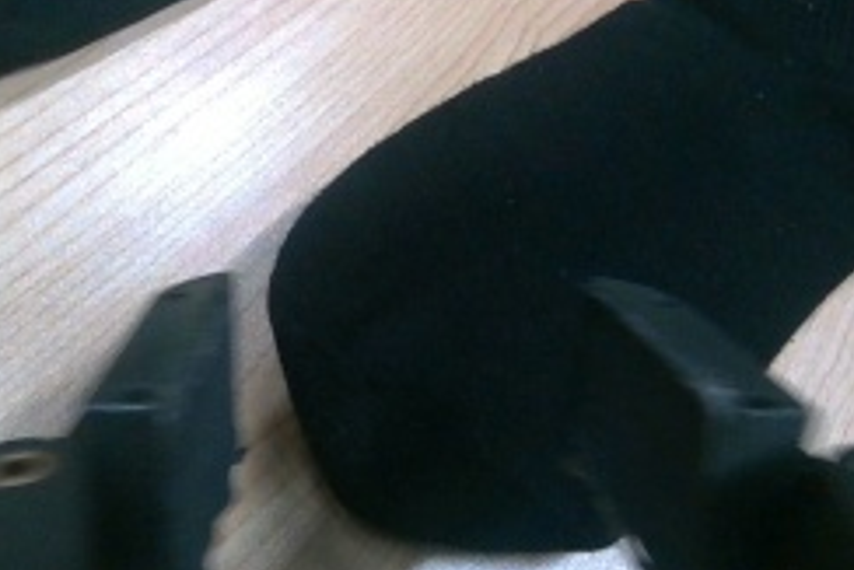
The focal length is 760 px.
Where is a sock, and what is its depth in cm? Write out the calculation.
Pixel: (701, 155)
Edges: (517, 66), (783, 345)
Span in pixels = √((783 - 517)² + (345 - 66)²) = 385 px
Real span ≈ 8.1 cm
Depth = focal length · real span / span in pixels = 760 · 8.1 / 385 = 16.0 cm
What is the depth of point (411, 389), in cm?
12.9
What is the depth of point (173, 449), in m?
0.070
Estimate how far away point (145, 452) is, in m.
0.069
